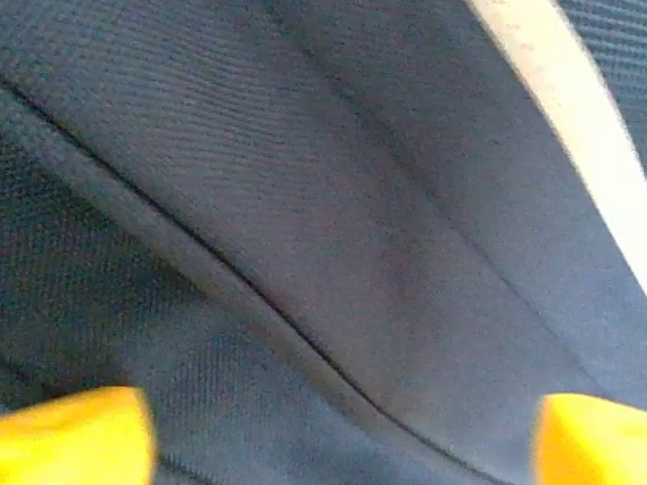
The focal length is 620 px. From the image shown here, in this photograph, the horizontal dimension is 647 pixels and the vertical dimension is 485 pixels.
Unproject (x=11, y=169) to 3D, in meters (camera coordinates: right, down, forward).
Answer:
(-0.039, -0.009, 0.077)

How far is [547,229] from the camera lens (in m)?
0.108

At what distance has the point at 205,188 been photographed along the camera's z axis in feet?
0.263

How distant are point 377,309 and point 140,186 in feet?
0.148

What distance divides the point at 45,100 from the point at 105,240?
2.3 cm

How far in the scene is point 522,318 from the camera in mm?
118

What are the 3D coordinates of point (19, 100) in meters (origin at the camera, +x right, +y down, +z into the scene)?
(-0.034, -0.016, 0.069)

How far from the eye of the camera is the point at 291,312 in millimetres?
94

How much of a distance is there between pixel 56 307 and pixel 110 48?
39 mm

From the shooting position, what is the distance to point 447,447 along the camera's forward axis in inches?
4.89

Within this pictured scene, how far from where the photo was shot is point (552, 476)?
0.087 metres

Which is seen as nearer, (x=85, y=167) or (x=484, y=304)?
(x=85, y=167)

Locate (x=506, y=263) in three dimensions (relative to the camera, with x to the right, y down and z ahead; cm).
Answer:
(3.3, 0.4, 11.0)

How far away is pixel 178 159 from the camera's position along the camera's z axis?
0.077 m

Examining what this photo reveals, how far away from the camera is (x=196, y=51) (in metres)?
0.075

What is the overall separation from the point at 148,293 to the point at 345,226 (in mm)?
31

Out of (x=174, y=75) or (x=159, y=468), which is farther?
(x=159, y=468)

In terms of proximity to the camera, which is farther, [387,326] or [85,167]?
[387,326]

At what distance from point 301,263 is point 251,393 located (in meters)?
0.029

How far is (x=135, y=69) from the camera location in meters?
0.072
